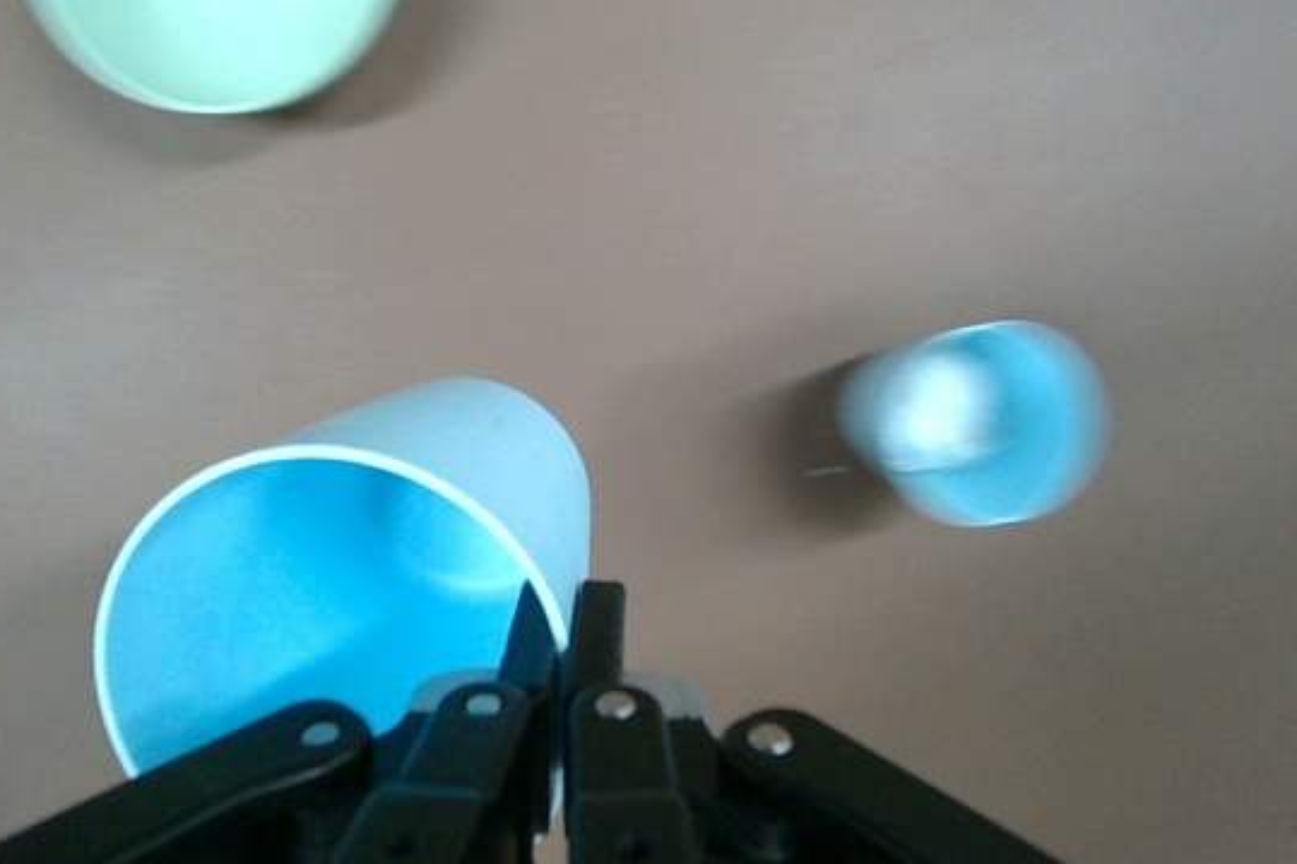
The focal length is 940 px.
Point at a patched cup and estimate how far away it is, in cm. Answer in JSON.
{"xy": [975, 424], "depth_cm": 41.2}
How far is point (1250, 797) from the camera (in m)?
0.456
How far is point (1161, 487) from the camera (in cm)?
45.0
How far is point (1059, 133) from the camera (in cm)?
44.4
